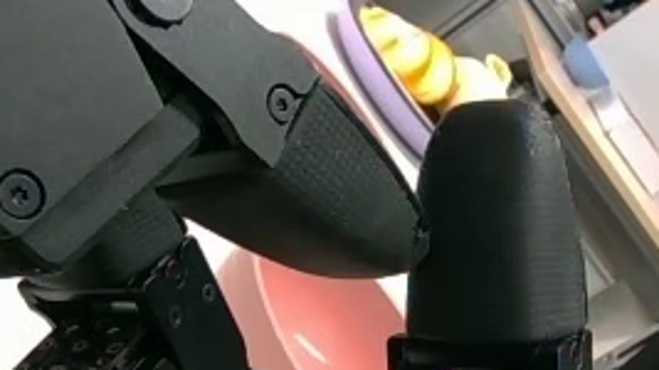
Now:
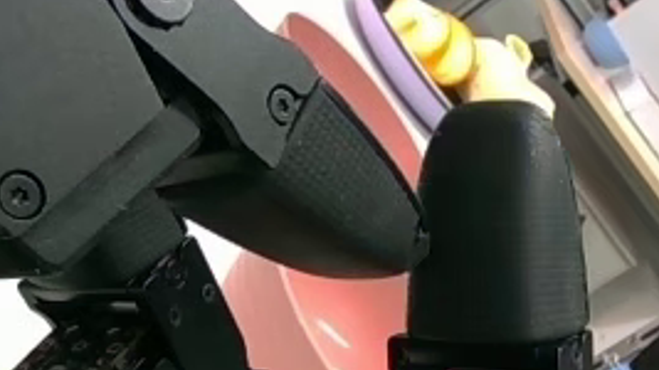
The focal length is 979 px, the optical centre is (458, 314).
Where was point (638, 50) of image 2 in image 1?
[617, 71]
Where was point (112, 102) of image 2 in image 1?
on the gripper
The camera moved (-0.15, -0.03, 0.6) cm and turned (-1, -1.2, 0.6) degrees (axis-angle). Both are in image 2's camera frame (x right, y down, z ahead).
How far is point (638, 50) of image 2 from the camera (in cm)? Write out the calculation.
Match in image 1: (617, 71)
Lens distortion: small
Corrected for the turn = (617, 71) rotated by (1, 1.2, -0.6) degrees = (636, 50)
Parallax in x = 636 − 638 = -2 px, too small to triangulate
Estimated depth ≈ 202.3 cm
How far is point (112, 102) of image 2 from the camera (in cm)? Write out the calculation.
Match in image 1: it moves with the camera, so can't triangulate
Estimated depth ≈ 8.3 cm
